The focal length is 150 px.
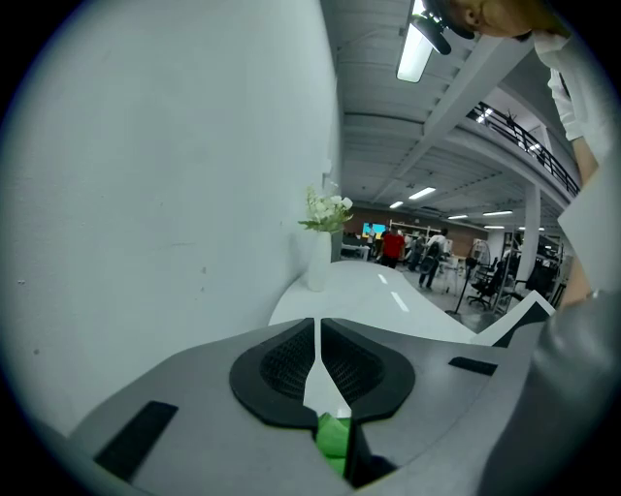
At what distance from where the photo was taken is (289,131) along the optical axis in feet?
1.127

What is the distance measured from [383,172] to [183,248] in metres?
4.065

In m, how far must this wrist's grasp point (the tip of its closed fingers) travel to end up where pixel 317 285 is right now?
0.383

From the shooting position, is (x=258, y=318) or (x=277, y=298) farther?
(x=277, y=298)

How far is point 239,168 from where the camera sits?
8.24 inches

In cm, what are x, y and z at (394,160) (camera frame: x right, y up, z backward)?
(163.9, 183.2, -256.0)

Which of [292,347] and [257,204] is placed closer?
[292,347]

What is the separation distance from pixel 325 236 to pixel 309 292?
7.61 inches

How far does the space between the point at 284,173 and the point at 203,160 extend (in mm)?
256

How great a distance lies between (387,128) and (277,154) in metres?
2.173

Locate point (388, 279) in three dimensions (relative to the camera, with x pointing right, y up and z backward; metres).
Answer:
(0.391, -0.167, -0.727)

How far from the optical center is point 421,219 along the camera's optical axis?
3.989m

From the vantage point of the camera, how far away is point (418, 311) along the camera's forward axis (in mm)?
398

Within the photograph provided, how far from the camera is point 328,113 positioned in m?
0.769

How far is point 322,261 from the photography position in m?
0.472

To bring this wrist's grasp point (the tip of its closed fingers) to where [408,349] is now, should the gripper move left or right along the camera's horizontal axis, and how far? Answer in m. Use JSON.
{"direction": "right", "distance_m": 0.039}

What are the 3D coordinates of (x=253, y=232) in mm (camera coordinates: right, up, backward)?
(-124, 33, -282)

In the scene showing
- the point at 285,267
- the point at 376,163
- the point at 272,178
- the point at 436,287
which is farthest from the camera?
the point at 436,287

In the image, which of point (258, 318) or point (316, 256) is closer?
point (258, 318)

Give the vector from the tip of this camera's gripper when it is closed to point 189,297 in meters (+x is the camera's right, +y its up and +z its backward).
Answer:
(-0.170, -0.011, -0.040)

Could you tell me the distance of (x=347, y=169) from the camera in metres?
3.381

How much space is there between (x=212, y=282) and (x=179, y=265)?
62 mm

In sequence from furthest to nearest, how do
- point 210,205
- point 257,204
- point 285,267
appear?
point 285,267 → point 257,204 → point 210,205

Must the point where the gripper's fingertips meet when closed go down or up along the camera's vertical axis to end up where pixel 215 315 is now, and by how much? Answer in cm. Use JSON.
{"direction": "down", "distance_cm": 5.3}

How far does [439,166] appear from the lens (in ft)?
7.357

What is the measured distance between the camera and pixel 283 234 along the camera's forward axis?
42.8 centimetres

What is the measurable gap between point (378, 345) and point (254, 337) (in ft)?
0.227
